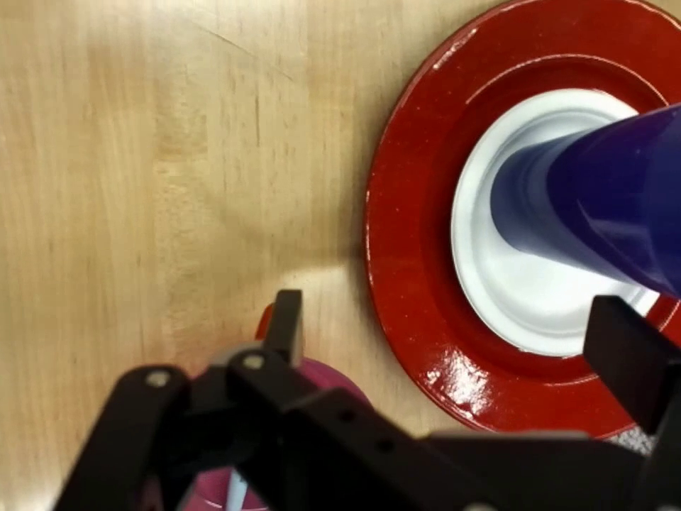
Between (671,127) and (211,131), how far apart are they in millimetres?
198

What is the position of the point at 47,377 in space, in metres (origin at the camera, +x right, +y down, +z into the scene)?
(-0.141, 0.059, 0.254)

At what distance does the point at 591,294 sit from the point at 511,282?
0.054 meters

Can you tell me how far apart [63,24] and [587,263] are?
0.264 metres

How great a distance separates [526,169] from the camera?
0.268m

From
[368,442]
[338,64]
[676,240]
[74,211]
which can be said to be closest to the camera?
[368,442]

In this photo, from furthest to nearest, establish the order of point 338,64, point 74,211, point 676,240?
1. point 338,64
2. point 74,211
3. point 676,240

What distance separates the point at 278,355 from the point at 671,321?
29.4 centimetres

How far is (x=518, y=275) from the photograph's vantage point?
299 mm

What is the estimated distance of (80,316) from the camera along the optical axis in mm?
254

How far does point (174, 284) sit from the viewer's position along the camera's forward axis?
0.264 metres

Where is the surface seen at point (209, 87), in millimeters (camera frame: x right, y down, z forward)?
(-64, -83, 258)

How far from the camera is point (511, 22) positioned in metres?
0.269

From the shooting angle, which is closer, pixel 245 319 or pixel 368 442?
pixel 368 442

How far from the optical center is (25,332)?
249 millimetres

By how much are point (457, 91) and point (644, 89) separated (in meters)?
0.118

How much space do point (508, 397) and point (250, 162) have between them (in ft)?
0.632

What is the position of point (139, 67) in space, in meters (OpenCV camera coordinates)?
(-0.095, -0.089, 0.249)

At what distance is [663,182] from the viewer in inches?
6.95

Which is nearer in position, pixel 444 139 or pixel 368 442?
pixel 368 442

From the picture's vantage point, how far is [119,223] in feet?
0.834

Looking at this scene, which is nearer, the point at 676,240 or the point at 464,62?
the point at 676,240

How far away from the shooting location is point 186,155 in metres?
0.259
